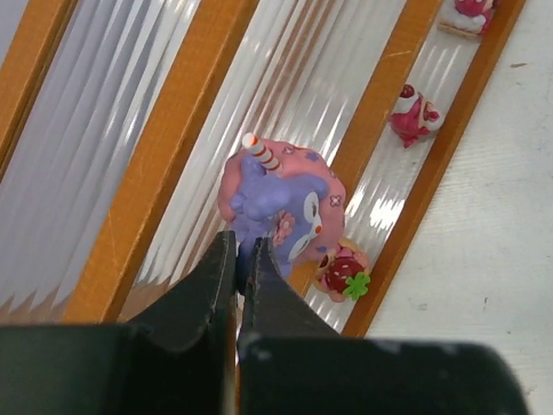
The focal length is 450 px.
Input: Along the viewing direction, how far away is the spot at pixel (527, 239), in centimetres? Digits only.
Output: 39.0
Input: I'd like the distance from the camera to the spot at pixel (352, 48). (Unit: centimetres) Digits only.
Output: 42.6
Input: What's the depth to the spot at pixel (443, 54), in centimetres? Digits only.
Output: 42.0
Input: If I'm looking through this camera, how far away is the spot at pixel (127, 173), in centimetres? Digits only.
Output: 17.3
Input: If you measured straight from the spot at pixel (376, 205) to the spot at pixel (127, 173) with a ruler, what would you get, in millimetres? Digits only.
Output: 295
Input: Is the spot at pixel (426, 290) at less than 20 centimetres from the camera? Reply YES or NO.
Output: NO
